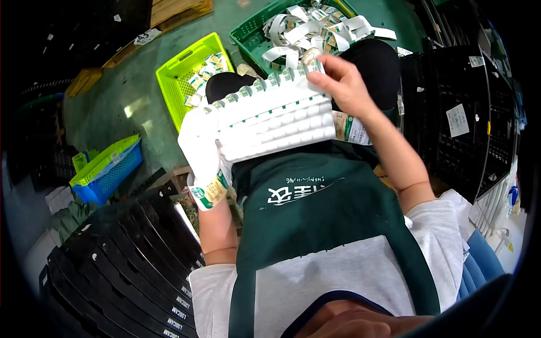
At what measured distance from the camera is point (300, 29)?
64.3cm

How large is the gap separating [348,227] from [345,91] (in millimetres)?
181

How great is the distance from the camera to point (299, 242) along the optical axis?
7.95 inches

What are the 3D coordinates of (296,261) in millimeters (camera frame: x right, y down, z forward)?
(37, 121, 202)

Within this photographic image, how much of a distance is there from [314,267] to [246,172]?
0.285 m

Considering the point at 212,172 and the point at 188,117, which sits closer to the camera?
the point at 188,117

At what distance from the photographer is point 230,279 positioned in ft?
0.686

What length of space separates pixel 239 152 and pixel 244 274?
0.681 feet

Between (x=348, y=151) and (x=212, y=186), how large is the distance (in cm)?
29.9

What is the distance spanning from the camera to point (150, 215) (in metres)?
0.362

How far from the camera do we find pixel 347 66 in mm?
197

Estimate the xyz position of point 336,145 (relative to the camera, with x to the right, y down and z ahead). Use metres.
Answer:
(0.155, -0.054, 0.366)

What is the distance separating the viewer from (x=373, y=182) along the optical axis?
0.234 meters

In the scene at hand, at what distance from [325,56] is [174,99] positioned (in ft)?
2.968

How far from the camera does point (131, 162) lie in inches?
36.33

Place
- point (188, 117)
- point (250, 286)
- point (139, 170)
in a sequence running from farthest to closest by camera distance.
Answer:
point (139, 170) → point (188, 117) → point (250, 286)

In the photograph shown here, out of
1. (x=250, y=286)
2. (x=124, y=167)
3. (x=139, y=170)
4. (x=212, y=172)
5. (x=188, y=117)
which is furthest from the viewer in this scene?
(x=139, y=170)

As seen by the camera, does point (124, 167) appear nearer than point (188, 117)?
No

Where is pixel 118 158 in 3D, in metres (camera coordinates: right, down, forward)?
(-0.936, -0.068, 0.776)

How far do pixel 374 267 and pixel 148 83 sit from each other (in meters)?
1.368

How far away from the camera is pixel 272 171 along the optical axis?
38.2cm

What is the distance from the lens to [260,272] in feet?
0.655
